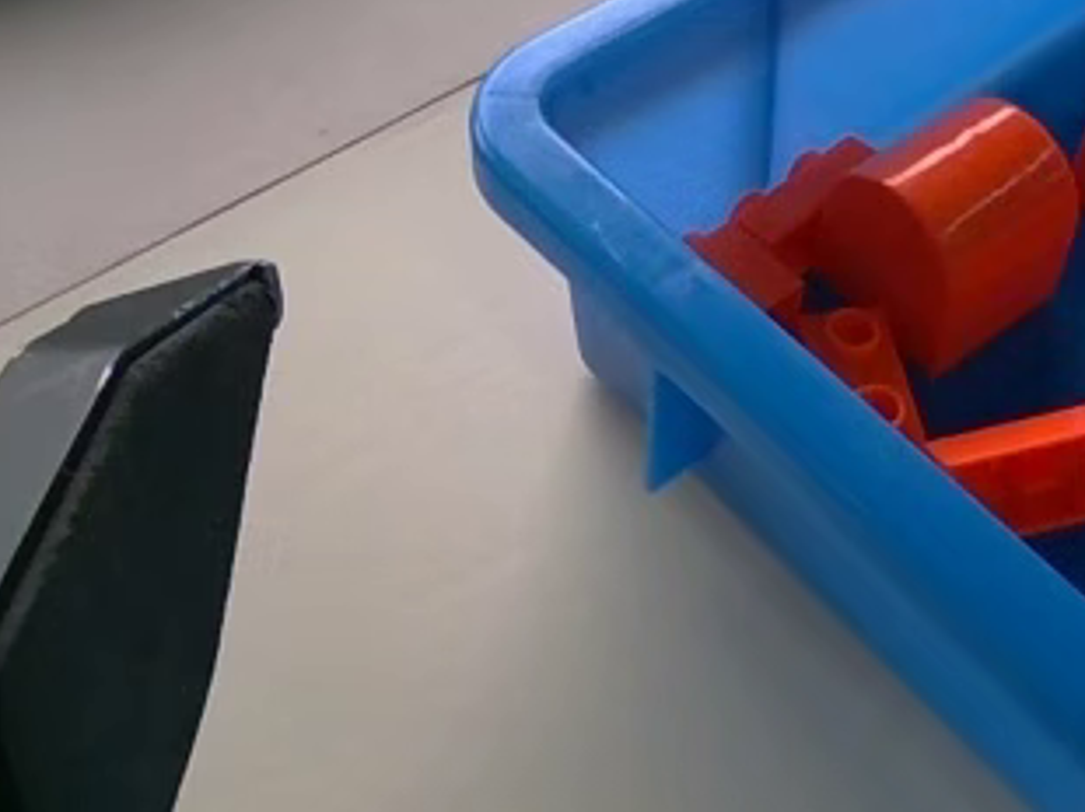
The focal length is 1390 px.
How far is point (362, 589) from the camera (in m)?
0.197
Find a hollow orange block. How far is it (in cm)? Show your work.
Position in the image: (1051, 467)
Endpoints: (1026, 421), (1051, 530)
Span in pixels = √((1051 - 1026)² + (530 - 421)²) = 112 px
True span ≈ 1.6 cm
Distance from the camera = focal length × true span / span in pixels = 1390 × 1.6 / 112 = 19.9 cm
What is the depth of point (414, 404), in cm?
22.0
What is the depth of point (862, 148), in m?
0.233
